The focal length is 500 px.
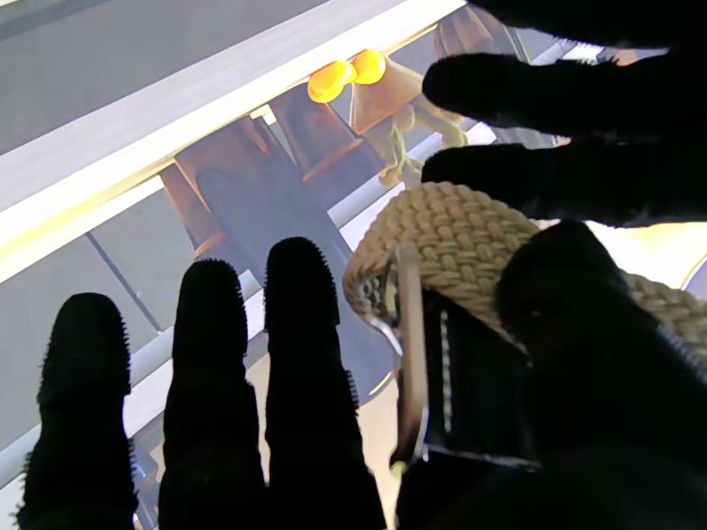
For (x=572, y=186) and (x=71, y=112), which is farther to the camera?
(x=71, y=112)

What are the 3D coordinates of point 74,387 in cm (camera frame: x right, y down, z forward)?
(-5.9, 2.6, 9.9)

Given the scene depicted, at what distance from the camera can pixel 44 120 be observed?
1.040 ft

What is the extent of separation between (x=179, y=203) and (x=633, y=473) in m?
0.35

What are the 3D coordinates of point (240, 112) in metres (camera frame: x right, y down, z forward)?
(-0.092, -0.124, 0.395)

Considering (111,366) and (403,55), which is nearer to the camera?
(111,366)

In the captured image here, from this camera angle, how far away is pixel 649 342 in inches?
2.65

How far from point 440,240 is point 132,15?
14.43 inches

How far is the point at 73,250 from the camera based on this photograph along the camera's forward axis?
1.046ft

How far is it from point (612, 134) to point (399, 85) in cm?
36.7

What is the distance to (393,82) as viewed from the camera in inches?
19.04

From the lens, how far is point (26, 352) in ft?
0.98

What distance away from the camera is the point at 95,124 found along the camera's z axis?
0.34 m

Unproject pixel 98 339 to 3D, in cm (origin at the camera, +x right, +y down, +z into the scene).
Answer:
(-5.6, 1.7, 10.4)

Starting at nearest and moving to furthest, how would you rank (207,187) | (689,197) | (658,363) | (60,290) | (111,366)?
(658,363) → (111,366) → (689,197) → (60,290) → (207,187)

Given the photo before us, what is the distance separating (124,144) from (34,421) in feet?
0.65

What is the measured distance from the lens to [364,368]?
43.3cm

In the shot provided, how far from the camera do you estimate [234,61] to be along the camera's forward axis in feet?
1.31

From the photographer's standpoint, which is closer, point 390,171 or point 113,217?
point 113,217

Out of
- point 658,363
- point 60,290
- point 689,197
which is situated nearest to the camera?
point 658,363

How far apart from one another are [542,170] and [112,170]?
299 mm

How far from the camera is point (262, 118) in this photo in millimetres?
405

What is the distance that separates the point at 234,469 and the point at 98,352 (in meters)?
0.04
